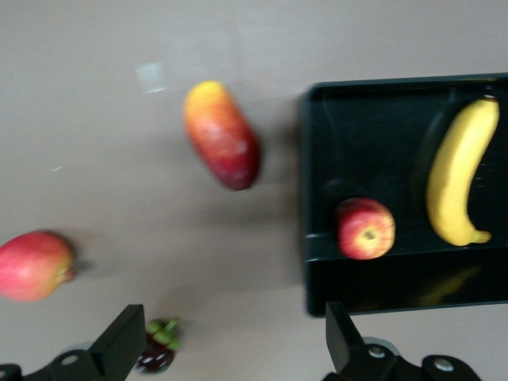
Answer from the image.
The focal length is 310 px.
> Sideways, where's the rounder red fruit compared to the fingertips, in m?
0.239 m left.
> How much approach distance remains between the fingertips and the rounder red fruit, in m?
Approx. 0.173 m.
